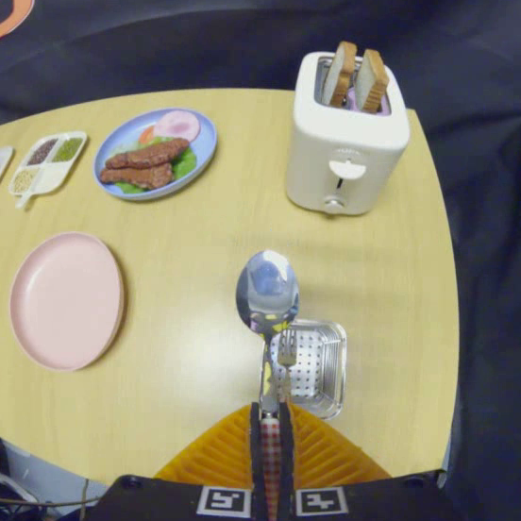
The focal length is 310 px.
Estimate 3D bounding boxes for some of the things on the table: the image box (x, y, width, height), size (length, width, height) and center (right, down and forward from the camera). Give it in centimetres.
1. white toaster: [286, 52, 124, 163]; [20.2, 11.7, 17.9]; [9.6, -18.1, 35.9] cm

